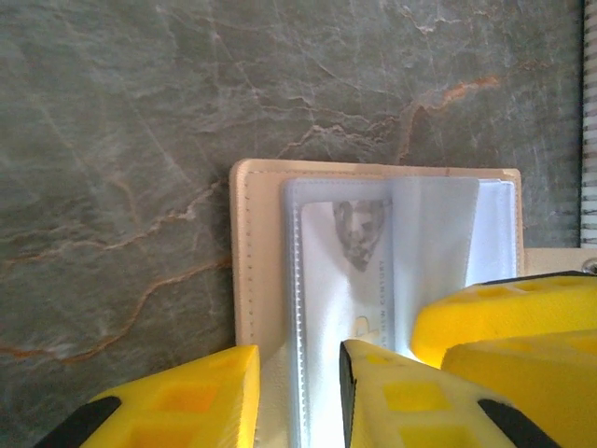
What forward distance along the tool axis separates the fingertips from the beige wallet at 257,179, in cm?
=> 2.1 centimeters.
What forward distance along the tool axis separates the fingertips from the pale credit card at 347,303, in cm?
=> 2.1 centimeters.
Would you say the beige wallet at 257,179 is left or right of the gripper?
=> Left.
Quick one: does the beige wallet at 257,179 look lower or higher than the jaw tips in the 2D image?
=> Higher.
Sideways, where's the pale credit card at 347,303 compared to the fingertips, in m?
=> Right 0.015 meters.
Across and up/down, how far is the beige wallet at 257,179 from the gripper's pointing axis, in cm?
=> Left 1.1 centimeters; up 4.1 centimeters.
